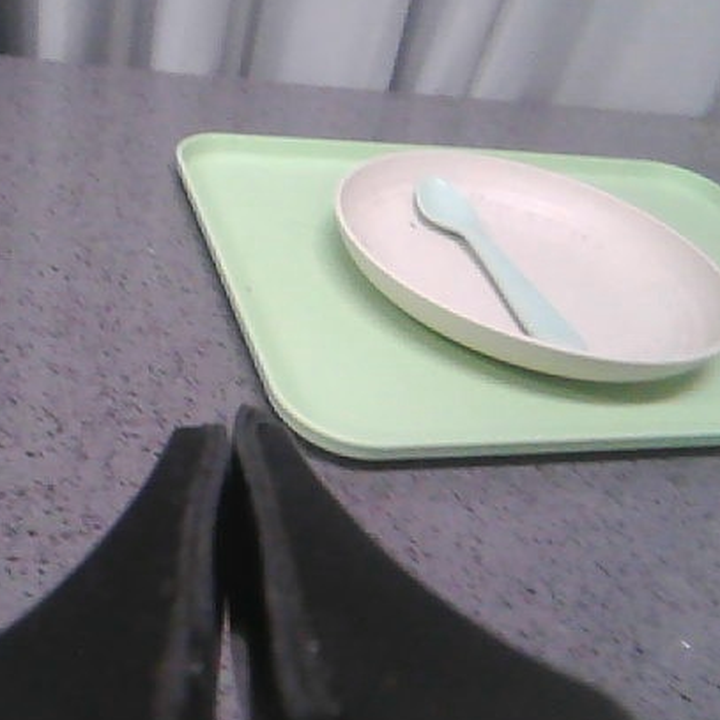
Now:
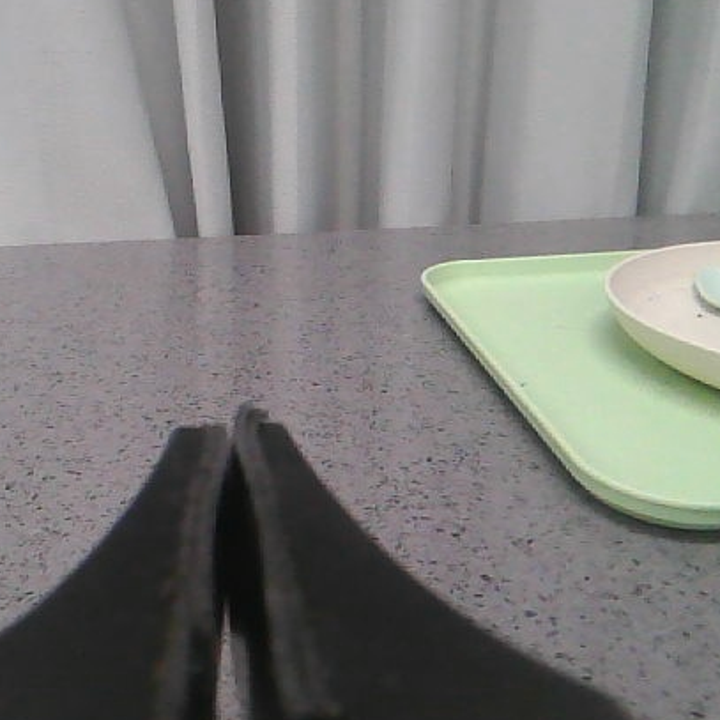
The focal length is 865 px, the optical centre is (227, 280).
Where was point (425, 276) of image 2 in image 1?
[179, 150]
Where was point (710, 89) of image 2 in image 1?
out of view
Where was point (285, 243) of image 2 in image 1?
[47, 74]
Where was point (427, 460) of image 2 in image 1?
[147, 369]
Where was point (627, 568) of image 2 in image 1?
hidden
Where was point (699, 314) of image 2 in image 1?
[412, 223]
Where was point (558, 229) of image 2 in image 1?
[317, 96]
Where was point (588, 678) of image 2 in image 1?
hidden
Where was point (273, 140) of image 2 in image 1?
out of view
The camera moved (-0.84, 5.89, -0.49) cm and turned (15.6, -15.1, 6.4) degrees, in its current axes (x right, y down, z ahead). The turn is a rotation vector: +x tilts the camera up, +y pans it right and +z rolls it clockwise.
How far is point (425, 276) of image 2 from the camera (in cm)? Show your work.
In image 1: (179, 150)
Lens distortion: small
Corrected for the turn = (179, 150) rotated by (-15.6, 15.1, -6.4) degrees = (409, 381)
Disparity in y = 381 - 276 = 105 px
Pixels from centre = 381 - 280 = 101 px
Depth = (focal length * move down - pixels from centre * move ahead) / disparity = (865 * 5.89 - 101 * (-0.49)) / 105 = (5094.85 - (-49.49)) / 105 = 5144.34 / 105 = 49.0 cm
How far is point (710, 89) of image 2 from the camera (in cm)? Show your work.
In image 1: out of view, so can't triangulate
Depth by eye ≈ 63.8 cm
